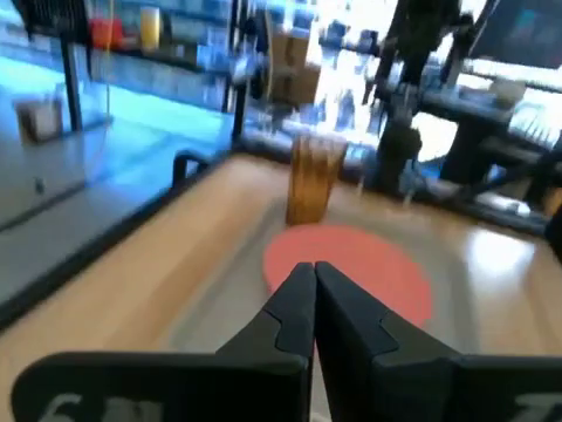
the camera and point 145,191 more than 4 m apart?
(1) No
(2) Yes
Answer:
1
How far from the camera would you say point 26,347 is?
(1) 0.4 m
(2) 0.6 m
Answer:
1
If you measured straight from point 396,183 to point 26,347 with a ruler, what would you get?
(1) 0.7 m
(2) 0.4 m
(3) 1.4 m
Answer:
1
